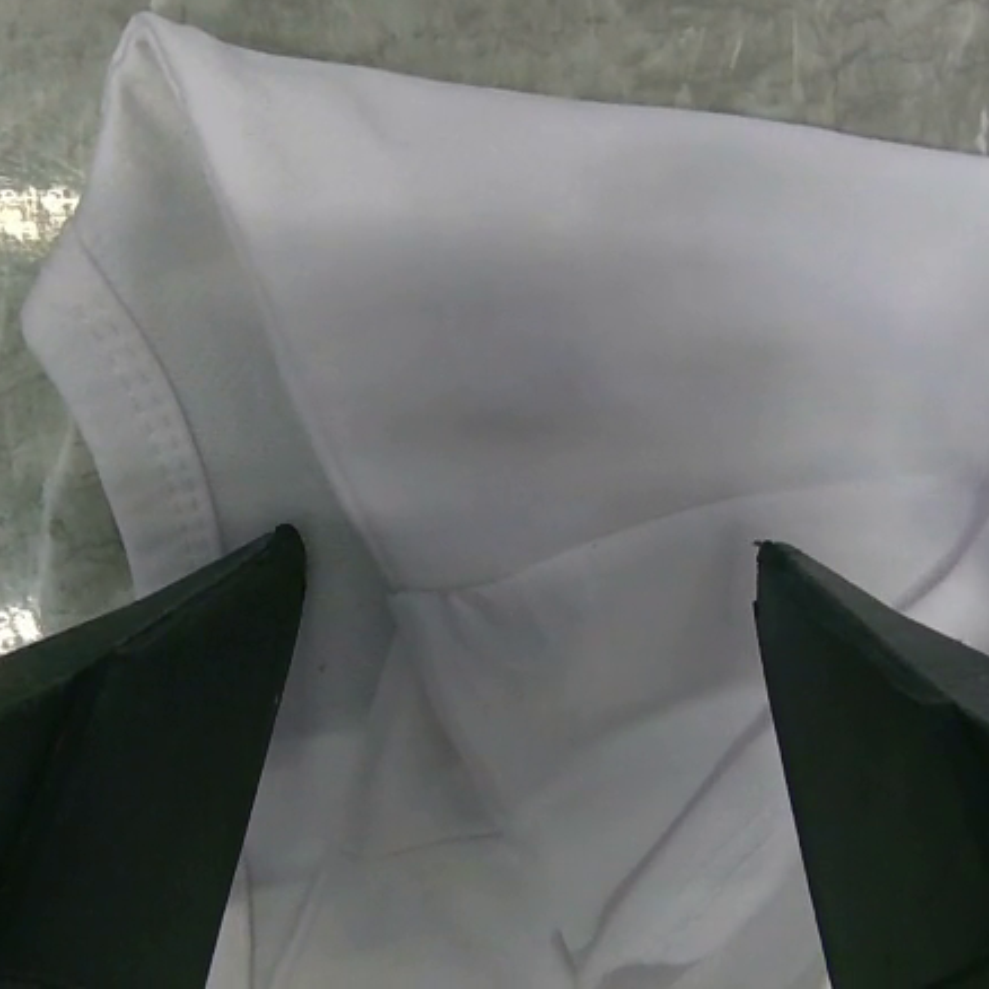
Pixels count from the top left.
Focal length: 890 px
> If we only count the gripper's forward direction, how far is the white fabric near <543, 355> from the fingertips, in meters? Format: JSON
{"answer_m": 0.032}
